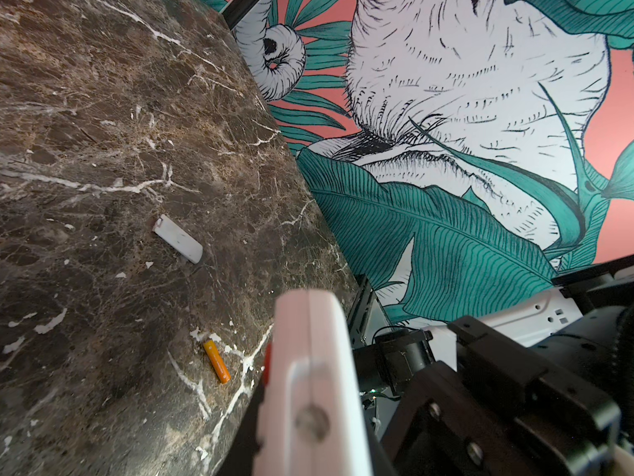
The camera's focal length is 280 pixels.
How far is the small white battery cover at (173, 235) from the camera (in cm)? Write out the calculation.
Real size ≈ 6.1 cm
Endpoints: (156, 220), (200, 258)
Size in pixels = √((200 − 156)² + (258 − 220)²) = 58 px
Depth = focal length × real size / size in pixels = 280 × 6.1 / 58 = 29.4 cm
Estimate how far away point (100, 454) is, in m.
0.192
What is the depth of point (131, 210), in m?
0.282
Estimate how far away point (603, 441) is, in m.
0.096
